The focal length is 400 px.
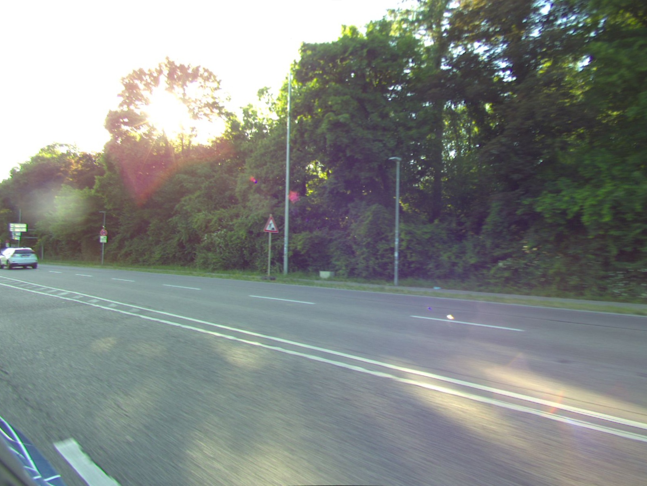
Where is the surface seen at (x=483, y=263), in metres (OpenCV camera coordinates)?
(6.48, 0.82, 16.06)

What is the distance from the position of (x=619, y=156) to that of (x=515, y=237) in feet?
14.6

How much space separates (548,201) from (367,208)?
27.6 feet

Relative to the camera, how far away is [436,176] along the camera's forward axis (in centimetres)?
2745

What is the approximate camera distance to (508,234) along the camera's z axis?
15430mm

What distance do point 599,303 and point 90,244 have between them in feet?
171

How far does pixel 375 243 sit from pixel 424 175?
37.5ft

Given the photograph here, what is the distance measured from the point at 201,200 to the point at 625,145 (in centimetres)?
2716

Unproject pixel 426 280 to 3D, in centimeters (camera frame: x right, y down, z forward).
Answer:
(445, 156, 1717)

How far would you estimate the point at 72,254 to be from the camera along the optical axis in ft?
178

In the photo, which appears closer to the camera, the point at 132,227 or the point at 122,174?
the point at 122,174

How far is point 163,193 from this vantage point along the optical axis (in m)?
37.2

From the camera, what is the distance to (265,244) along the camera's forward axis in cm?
2510

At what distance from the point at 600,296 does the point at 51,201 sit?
64.9m

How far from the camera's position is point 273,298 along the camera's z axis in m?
12.5

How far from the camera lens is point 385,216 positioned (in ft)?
62.1

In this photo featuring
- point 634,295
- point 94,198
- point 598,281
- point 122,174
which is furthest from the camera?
point 94,198

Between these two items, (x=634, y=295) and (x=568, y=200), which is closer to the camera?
(x=634, y=295)

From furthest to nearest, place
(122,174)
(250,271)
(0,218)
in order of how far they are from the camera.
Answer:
1. (0,218)
2. (122,174)
3. (250,271)

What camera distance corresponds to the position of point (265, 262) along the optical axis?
24.5m

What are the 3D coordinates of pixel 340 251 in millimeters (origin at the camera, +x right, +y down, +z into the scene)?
(927, 437, 21868)

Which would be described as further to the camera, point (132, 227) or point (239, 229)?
point (132, 227)

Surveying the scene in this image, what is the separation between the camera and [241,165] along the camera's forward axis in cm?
3637
